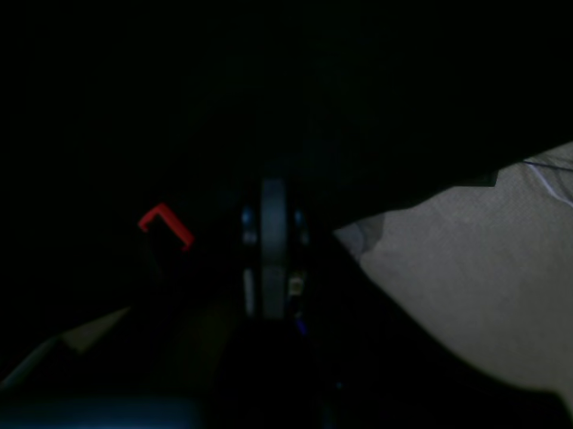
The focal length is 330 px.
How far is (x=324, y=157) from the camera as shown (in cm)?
17.4

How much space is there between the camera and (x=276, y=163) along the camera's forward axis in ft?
0.618

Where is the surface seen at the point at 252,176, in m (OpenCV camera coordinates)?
(-0.022, -0.024, 0.200)

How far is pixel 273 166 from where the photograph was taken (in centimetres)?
19.1

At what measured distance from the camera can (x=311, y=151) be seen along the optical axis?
176 millimetres

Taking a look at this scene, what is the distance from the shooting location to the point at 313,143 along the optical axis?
0.571 ft

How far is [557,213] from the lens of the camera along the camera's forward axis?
5.94 inches

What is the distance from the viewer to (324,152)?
0.568ft

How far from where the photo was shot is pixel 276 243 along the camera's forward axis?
0.090 metres

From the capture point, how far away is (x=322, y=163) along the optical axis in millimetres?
177

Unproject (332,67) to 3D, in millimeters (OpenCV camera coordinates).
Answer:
(21, -68, 152)

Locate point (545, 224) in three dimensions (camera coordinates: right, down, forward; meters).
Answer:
(0.120, 0.005, 0.155)
